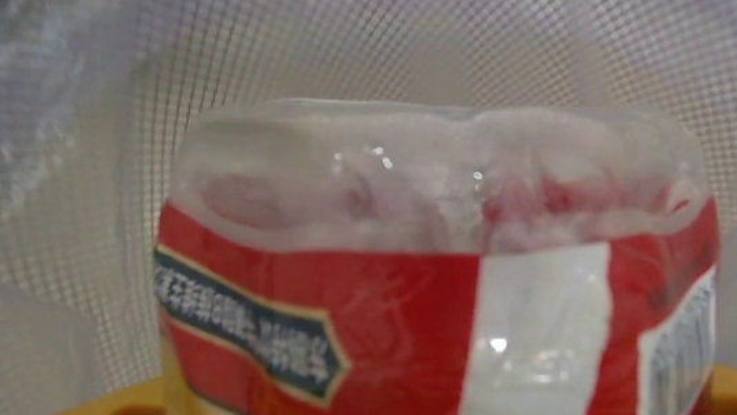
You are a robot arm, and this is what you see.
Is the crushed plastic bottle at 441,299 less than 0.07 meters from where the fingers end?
yes
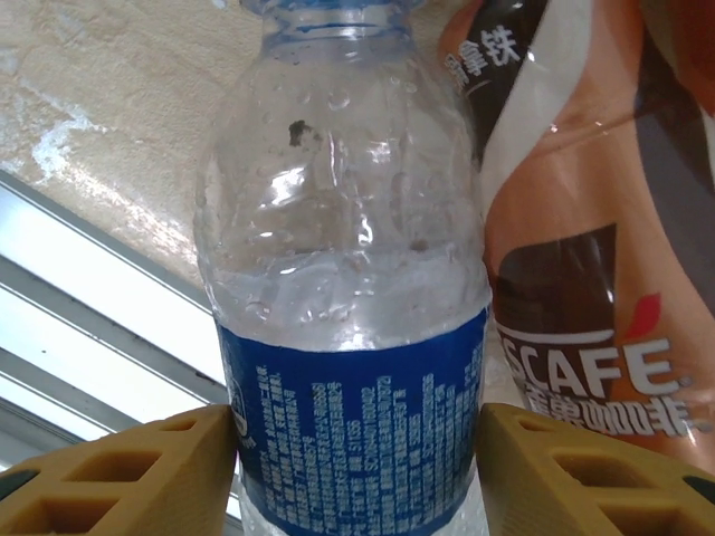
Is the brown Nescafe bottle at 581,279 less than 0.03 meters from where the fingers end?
no
